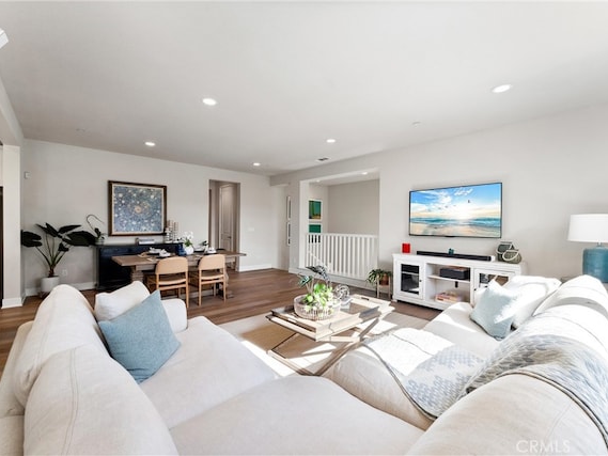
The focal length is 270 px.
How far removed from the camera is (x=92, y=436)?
1.87ft

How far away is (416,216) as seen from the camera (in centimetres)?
437

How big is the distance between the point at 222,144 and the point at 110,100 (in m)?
1.74

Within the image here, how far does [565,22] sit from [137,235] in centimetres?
633

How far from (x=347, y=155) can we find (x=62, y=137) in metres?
4.66

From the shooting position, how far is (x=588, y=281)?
5.98ft

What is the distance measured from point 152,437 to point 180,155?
5386 millimetres

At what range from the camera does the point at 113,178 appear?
5.17 meters

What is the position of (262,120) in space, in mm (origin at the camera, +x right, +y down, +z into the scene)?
(-518, -1352, 3421)

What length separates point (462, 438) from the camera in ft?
1.67

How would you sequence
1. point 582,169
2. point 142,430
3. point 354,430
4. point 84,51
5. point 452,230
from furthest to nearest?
point 452,230 → point 582,169 → point 84,51 → point 354,430 → point 142,430

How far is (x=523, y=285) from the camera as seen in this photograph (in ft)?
7.57

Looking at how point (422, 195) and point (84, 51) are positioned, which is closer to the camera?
point (84, 51)

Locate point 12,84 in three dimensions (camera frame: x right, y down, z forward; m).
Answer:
(-2.76, -1.36, 2.60)

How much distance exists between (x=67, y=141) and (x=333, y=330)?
522 centimetres

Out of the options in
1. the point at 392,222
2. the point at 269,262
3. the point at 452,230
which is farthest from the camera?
the point at 269,262

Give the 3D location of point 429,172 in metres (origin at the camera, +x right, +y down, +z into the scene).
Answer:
(1.96, -0.87, 4.27)

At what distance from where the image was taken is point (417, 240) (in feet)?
14.5

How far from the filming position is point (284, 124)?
356cm

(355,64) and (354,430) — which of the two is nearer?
(354,430)

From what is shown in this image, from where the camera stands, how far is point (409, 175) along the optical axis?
450 centimetres

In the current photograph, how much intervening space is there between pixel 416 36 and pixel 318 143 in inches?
103

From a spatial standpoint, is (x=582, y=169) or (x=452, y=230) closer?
(x=582, y=169)
